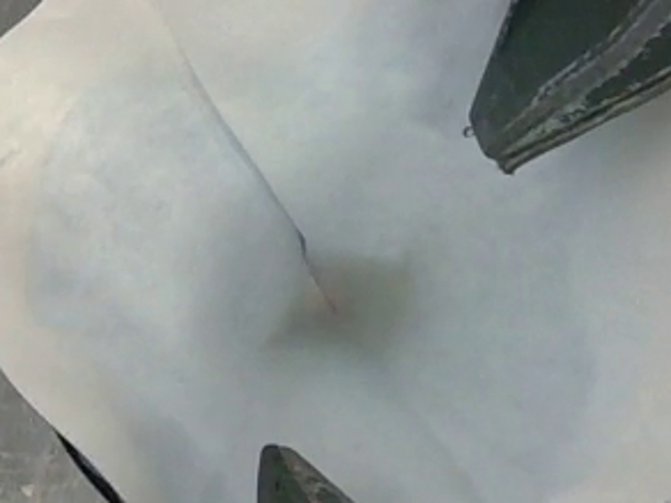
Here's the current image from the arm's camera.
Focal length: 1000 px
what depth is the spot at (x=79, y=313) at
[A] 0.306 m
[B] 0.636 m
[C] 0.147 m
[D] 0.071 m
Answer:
[C] 0.147 m
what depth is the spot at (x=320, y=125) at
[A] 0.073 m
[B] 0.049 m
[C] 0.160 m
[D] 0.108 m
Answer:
[C] 0.160 m
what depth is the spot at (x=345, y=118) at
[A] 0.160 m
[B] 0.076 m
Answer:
[A] 0.160 m
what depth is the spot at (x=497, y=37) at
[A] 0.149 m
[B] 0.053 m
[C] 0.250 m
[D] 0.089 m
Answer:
[A] 0.149 m
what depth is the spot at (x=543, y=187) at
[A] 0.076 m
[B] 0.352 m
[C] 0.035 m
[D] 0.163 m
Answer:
[D] 0.163 m
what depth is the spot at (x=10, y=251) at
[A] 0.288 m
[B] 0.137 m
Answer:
[B] 0.137 m
